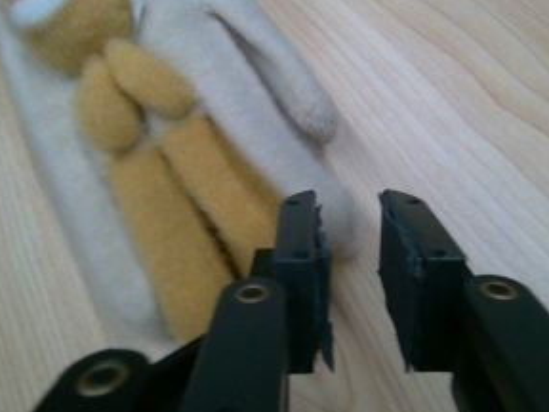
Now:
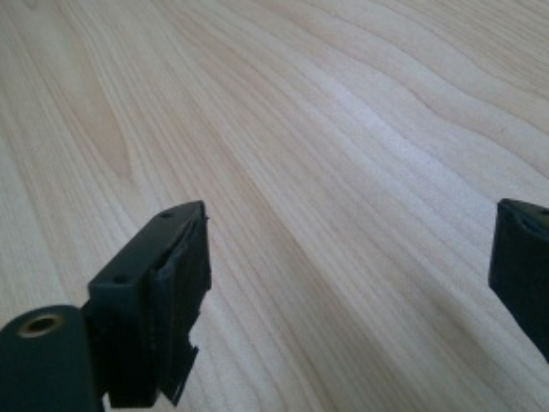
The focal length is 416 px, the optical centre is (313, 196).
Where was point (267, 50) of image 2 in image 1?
[336, 15]
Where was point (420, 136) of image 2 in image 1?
[483, 124]
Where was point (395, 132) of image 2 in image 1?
[460, 117]
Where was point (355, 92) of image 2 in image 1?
[423, 72]
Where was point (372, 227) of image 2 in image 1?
[433, 205]
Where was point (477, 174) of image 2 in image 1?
[534, 168]
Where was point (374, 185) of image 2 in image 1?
[437, 166]
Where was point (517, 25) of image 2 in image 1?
out of view
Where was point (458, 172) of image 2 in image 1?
[516, 164]
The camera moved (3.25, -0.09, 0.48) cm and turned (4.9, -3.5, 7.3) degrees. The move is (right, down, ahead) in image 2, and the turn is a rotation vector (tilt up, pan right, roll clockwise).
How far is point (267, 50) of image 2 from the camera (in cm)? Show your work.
In image 1: (336, 15)
Lens distortion: small
With the camera's turn undone = (336, 15) rotated by (-4.9, 3.5, -7.3) degrees = (340, 52)
Disparity in x = 340 - 267 = 73 px
Pixels from centre = 340 - 313 = 27 px
Depth = (focal length * move right - pixels from centre * move ahead) / disparity = (416 * 3.25 - 27 * 0.48) / 73 = (1352 - 12.96) / 73 = 1339.04 / 73 = 18.3 cm
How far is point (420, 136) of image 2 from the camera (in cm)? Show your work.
In image 1: (483, 124)
Lens distortion: small
With the camera's turn undone = (483, 124) rotated by (-4.9, 3.5, -7.3) degrees = (502, 136)
Disparity in x = 502 - 420 = 82 px
Pixels from centre = 502 - 313 = 189 px
Depth = (focal length * move right - pixels from centre * move ahead) / disparity = (416 * 3.25 - 189 * 0.48) / 82 = (1352 - 90.72) / 82 = 1261.28 / 82 = 15.4 cm
